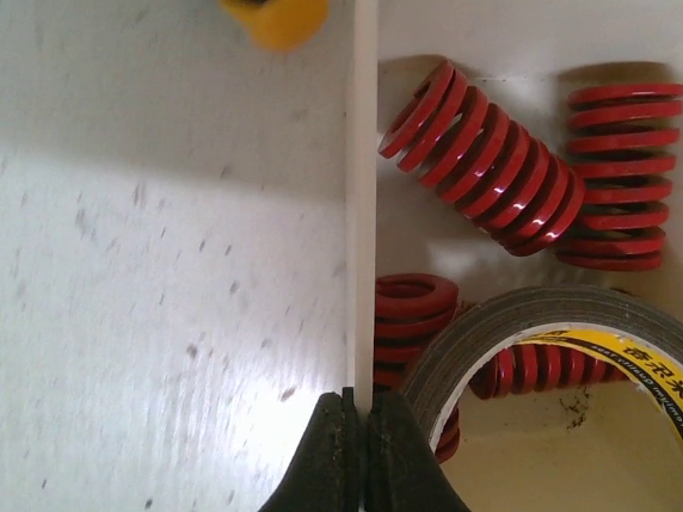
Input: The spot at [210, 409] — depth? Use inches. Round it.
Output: I'd estimate 6in.
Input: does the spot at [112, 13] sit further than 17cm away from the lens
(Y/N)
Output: N
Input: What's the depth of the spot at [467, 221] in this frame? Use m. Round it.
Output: 0.15m.
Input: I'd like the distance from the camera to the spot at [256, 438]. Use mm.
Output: It's 164mm away.
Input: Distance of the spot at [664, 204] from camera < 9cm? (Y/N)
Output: N
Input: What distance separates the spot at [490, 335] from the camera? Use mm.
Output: Looks like 108mm.
